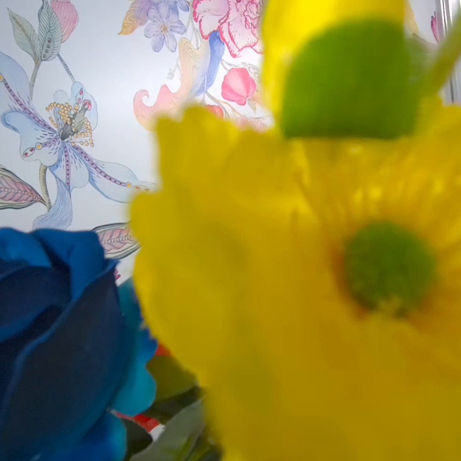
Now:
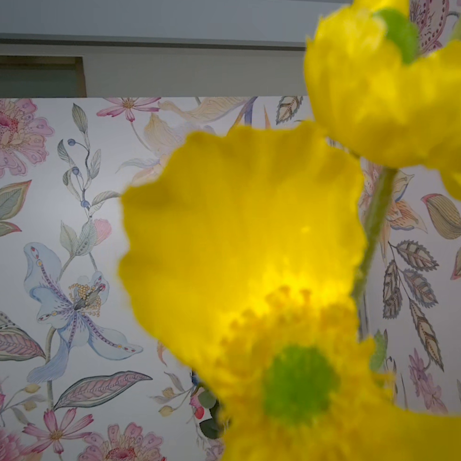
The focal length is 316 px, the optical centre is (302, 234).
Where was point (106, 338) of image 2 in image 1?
[110, 175]
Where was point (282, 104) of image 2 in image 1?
out of view
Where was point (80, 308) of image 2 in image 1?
[68, 137]
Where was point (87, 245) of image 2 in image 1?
[52, 43]
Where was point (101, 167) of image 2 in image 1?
out of view
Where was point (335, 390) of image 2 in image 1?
moved
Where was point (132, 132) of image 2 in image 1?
out of view
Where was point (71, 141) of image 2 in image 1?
out of view
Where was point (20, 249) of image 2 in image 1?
out of view
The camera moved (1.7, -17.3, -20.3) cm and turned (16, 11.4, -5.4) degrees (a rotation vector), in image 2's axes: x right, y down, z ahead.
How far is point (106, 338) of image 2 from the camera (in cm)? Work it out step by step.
Same point in image 1: (110, 175)
Lens distortion: small, but non-square pixels can throw off triangulation
Depth by eye: about 59.6 cm
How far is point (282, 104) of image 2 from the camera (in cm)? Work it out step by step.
Same point in image 1: out of view, so can't triangulate
Depth by eye: about 69.4 cm
